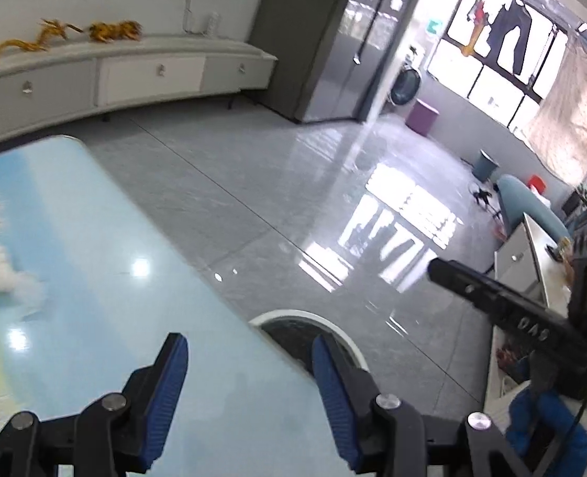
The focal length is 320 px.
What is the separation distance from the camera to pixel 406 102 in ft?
10.37

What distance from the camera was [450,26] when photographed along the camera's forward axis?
2.97 meters

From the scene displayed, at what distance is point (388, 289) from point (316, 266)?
0.30 meters

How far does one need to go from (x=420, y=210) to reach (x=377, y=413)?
1.90m

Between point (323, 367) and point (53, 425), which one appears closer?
point (53, 425)

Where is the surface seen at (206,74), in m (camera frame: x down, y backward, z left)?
(-0.879, -1.500, 0.432)

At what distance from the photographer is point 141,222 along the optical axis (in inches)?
12.26

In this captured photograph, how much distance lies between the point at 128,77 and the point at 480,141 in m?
3.76

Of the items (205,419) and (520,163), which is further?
(520,163)

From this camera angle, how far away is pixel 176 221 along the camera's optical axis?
99.8 centimetres

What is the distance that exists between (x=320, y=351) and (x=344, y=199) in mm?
1450

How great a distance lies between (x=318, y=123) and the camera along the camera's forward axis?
7.322 feet

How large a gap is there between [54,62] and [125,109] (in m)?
0.64

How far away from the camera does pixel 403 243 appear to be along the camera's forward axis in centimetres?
144.7

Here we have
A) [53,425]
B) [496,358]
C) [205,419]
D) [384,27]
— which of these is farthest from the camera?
[384,27]

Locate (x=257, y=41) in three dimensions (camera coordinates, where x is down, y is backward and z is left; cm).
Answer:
(-134.4, -187.9, 20.1)

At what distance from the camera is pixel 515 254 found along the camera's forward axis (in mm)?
1216

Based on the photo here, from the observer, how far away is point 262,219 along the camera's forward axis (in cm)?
116.6

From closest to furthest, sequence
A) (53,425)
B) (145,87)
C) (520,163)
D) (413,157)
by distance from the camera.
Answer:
(53,425), (145,87), (413,157), (520,163)

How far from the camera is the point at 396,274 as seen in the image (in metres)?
1.25

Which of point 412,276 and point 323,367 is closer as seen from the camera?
point 323,367

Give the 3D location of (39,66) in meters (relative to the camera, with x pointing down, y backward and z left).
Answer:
(-0.640, -0.750, 0.866)

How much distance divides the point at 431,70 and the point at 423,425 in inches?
170.75
